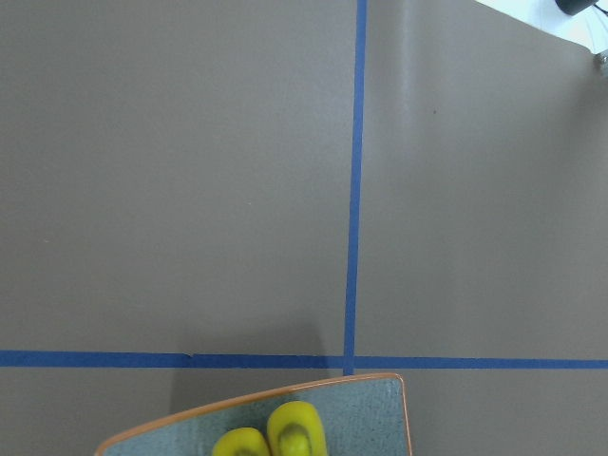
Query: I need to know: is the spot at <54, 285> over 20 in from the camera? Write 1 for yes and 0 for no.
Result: 0
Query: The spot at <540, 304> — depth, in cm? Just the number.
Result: 47.9
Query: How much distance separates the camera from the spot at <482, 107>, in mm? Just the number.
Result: 483
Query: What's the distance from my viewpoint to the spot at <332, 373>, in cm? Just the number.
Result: 36.7
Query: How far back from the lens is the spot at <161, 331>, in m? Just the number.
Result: 0.317
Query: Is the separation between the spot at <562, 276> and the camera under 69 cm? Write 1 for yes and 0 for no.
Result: 1
